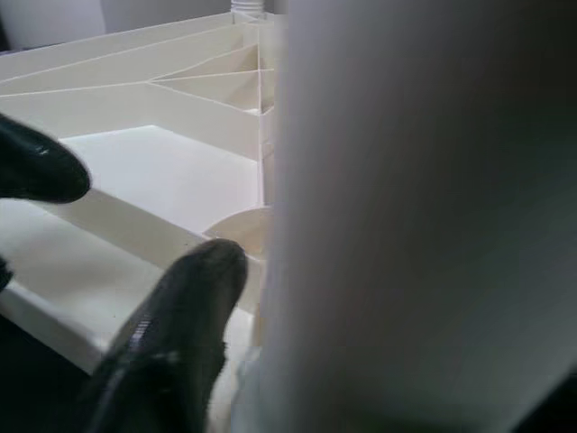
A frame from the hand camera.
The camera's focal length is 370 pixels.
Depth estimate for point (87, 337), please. approx. 11.4 centimetres
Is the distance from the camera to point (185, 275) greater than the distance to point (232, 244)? no
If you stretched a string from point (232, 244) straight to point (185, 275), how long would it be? approx. 2.2 centimetres
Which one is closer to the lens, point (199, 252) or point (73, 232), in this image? point (199, 252)
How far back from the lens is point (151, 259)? approx. 15.9 centimetres
